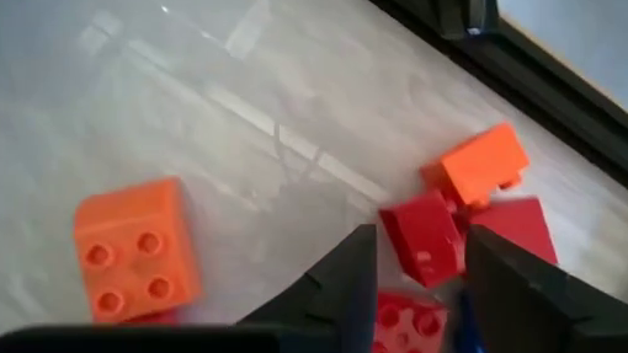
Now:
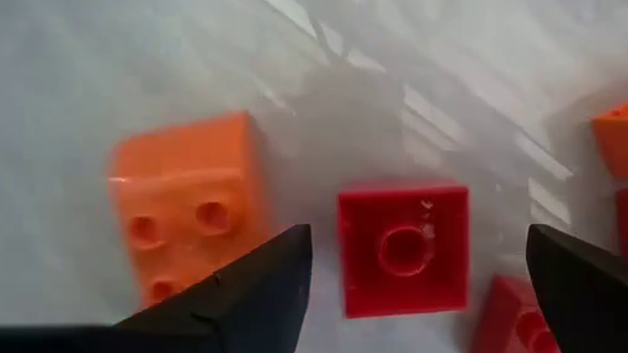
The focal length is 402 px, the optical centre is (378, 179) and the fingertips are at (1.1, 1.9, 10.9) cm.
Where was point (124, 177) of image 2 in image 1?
[85, 224]
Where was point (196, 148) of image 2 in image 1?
[138, 201]
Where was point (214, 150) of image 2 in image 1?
[151, 202]
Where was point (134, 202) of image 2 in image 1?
[91, 238]
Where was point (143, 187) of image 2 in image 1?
[98, 229]
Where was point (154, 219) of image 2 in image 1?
[104, 249]
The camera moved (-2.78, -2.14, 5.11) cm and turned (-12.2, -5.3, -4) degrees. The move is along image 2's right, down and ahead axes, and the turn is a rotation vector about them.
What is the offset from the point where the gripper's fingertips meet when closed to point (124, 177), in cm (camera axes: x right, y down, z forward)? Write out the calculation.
Match in image 1: (85, 224)
Lens distortion: small
Corrected for the turn = (85, 224) rotated by (12.2, 5.3, 4) degrees = (138, 120)
Shift in y = 120 − 177 = -57 px
Pixels from centre = 120 − 179 = -59 px
Depth = (focal length × move down − pixels from centre × move ahead) / shift = (402 × (-2.14) − (-59) × 5.11) / (-57) = (-860.28 − (-301.49)) / (-57) = -558.79 / (-57) = 9.8 cm
Right of the camera = (x − centre x) × depth / focal length = (124 − 378) × 9.8 / 402 = -6.2 cm
Down from the camera = (y − centre y) × depth / focal length = (177 − 179) × 9.8 / 402 = 0.0 cm
Offset = (right, down, depth) − fingertips = (-6.2, 0.0, 9.8) − (1.1, 1.9, 10.9) = (-7.3, -1.9, -1.1) cm
Between the fingers? no
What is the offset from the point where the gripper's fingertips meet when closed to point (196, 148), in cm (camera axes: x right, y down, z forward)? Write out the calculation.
Match in image 1: (138, 201)
Lens distortion: small
Corrected for the turn = (138, 201) rotated by (12.2, 5.3, 4) degrees = (185, 101)
Shift in y = 101 − 148 = -47 px
Pixels from centre = 101 − 179 = -78 px
Depth = (focal length × move down − pixels from centre × move ahead) / shift = (402 × (-2.14) − (-78) × 5.11) / (-47) = (-860.28 − (-398.58)) / (-47) = -461.7 / (-47) = 9.8 cm
Right of the camera = (x − centre x) × depth / focal length = (196 − 378) × 9.8 / 402 = -4.4 cm
Down from the camera = (y − centre y) × depth / focal length = (148 − 179) × 9.8 / 402 = -0.8 cm
Offset = (right, down, depth) − fingertips = (-4.4, -0.8, 9.8) − (1.1, 1.9, 10.9) = (-5.5, -2.7, -1.1) cm
Between the fingers? no
